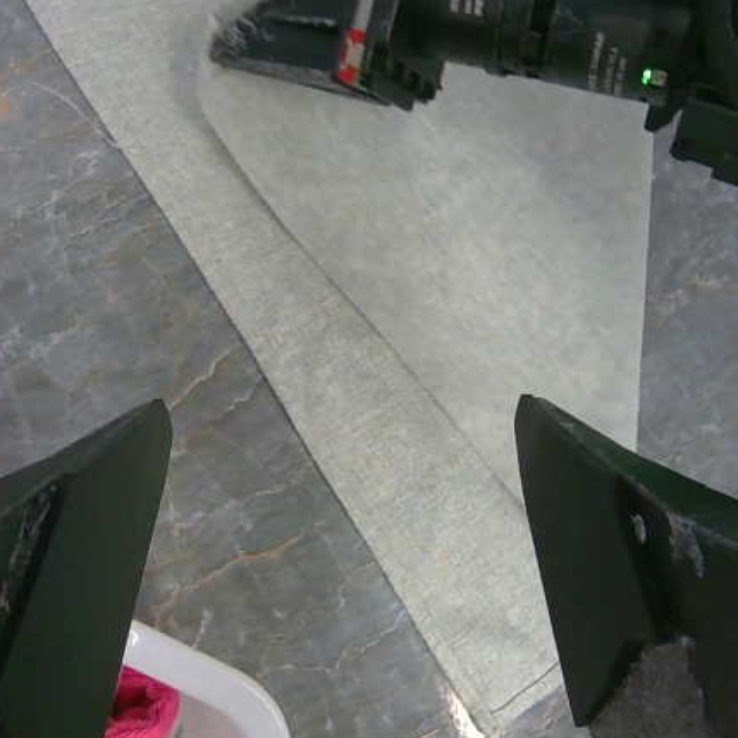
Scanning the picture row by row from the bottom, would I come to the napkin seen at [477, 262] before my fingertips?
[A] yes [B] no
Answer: B
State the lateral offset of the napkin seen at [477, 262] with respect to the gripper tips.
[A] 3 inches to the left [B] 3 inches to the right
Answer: B
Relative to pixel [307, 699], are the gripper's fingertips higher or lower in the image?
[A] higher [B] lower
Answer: A
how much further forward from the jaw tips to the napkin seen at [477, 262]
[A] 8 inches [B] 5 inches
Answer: A
